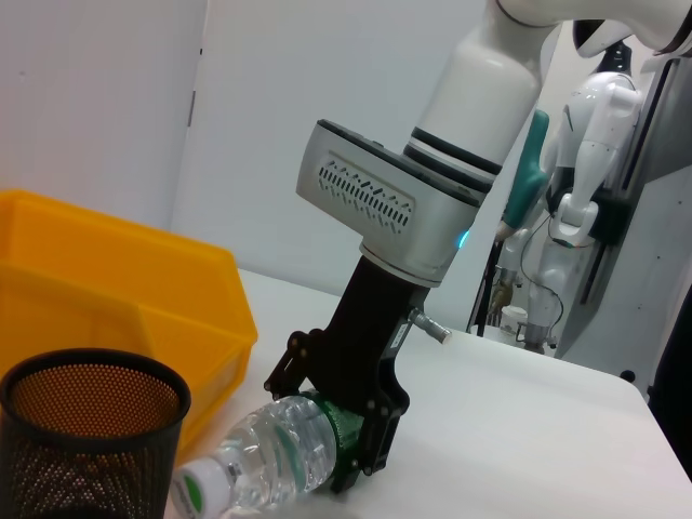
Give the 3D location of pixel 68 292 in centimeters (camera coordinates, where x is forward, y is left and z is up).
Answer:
(37.5, 15.2, -1.7)

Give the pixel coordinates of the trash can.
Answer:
(120,293)

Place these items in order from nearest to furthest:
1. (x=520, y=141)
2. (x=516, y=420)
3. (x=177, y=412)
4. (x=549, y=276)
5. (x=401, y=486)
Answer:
(x=177, y=412) → (x=401, y=486) → (x=516, y=420) → (x=520, y=141) → (x=549, y=276)

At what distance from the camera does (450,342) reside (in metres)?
0.755

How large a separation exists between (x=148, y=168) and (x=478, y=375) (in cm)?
43.1

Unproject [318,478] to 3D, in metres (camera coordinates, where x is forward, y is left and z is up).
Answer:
(0.389, 0.012, -0.127)

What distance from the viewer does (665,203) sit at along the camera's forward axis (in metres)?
1.844

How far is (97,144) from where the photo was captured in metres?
0.634

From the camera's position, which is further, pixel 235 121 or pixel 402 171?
pixel 235 121

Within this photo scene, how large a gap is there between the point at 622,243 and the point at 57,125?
5.530 ft

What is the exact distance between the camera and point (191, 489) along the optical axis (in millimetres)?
332

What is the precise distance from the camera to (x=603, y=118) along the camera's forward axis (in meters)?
1.731

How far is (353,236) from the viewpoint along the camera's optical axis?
817 mm

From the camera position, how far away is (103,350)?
339 millimetres

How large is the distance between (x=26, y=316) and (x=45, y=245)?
14.6 centimetres

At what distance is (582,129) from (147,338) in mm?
1678

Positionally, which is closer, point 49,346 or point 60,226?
point 49,346

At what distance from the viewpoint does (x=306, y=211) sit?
0.819 m

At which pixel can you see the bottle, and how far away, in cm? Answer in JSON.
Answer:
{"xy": [266, 470], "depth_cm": 35.9}
